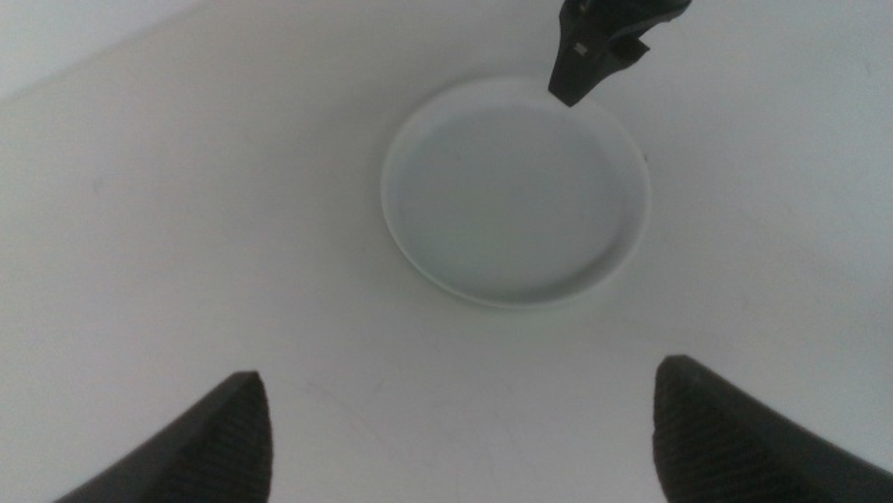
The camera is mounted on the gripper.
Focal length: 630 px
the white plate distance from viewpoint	0.480 m.
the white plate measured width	0.200 m.
